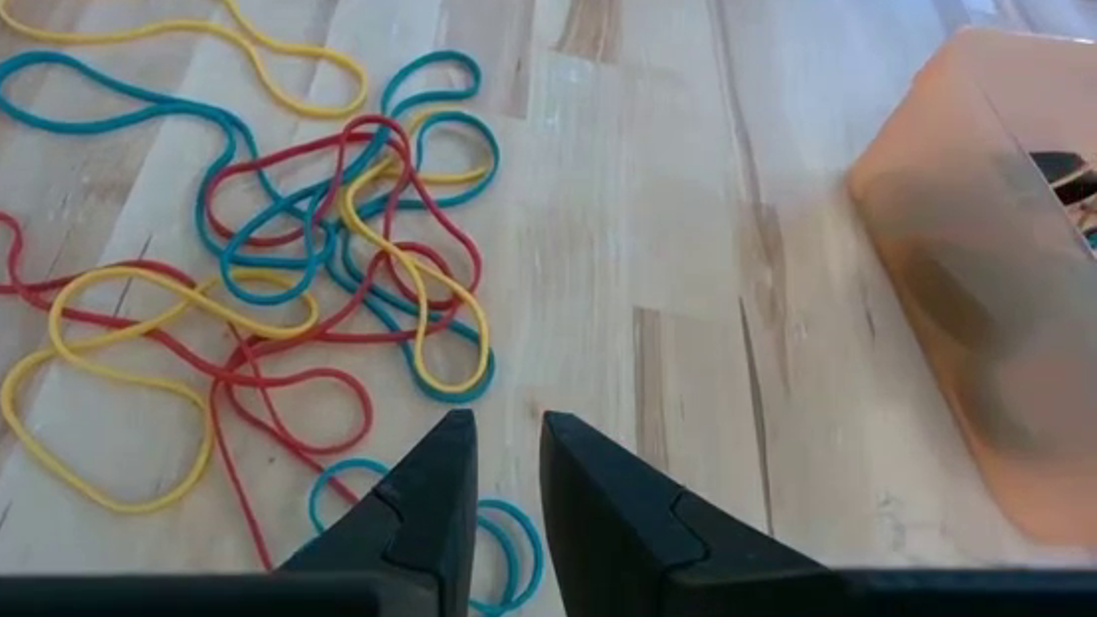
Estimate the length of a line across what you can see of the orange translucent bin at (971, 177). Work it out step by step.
True size ≈ 15.7 cm
Edge pixels: (973, 30), (973, 455)
Size in the image = 455 - 30 = 425 px
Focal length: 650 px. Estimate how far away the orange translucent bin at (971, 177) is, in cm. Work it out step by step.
Distance = focal length · true size / size in the image = 650 · 15.7 / 425 = 24.0 cm
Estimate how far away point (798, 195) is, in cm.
27.8
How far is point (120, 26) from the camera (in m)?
0.248
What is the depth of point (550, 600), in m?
0.181
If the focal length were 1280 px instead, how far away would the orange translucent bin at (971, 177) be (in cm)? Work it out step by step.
Distance = focal length · true size / size in the image = 1280 · 15.7 / 425 = 47.3 cm
